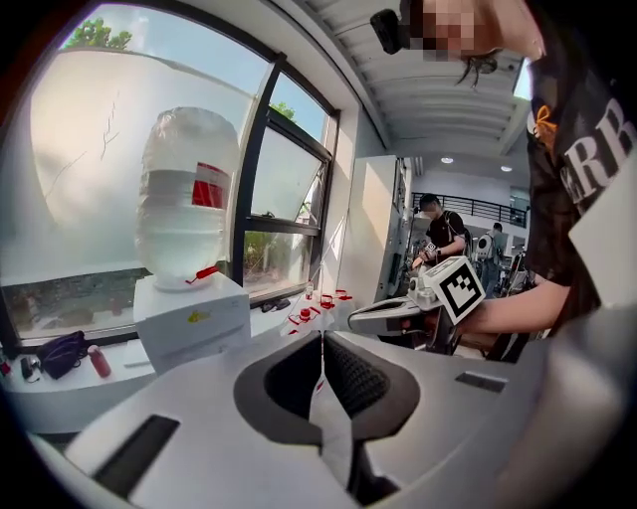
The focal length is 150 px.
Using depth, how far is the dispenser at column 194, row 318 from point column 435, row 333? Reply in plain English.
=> Looks like 0.467m.
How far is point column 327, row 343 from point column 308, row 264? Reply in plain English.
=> I get 1.671m.
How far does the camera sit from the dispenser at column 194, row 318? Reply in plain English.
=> Approximately 0.278m.
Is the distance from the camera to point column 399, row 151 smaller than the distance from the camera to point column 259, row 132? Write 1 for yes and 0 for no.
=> 0
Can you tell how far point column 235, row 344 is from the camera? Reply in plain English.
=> Looks like 0.407m.
